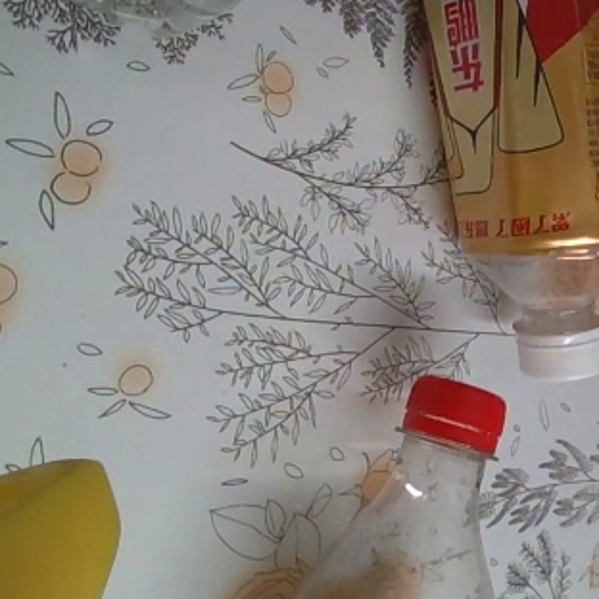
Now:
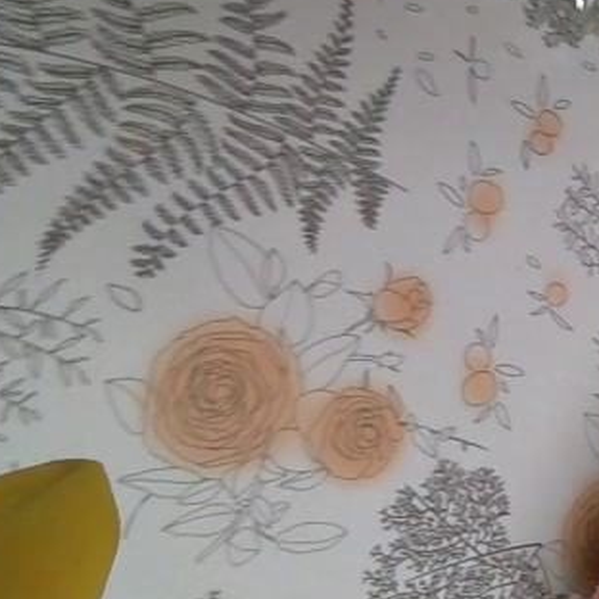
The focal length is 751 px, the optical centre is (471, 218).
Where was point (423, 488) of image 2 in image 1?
out of view
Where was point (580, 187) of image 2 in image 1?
[152, 231]
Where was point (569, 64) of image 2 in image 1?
[102, 69]
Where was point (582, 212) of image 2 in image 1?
[160, 263]
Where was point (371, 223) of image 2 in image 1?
out of view
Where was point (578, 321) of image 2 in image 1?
[179, 403]
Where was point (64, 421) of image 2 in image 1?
out of view
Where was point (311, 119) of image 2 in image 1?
out of view
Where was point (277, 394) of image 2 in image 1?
out of view
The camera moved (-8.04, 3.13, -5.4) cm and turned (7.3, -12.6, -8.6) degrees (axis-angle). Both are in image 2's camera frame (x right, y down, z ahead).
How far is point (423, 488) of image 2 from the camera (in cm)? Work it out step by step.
In image 1: out of view, so can't triangulate
Depth by eye: about 22.8 cm
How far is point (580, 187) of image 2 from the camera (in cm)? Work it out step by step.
In image 1: (152, 231)
Lens distortion: small
Corrected for the turn = (152, 231) rotated by (-7.3, 12.6, 8.6) degrees = (326, 290)
Disparity in x = 326 - 580 = -254 px
Pixels from centre = 326 - 471 = -145 px
Depth = (focal length * move right - pixels from centre * move ahead) / disparity = (751 * (-8.04) - (-145) * (-5.4)) / (-254) = (-6038.04 - 783) / (-254) = -6821.04 / (-254) = 26.9 cm
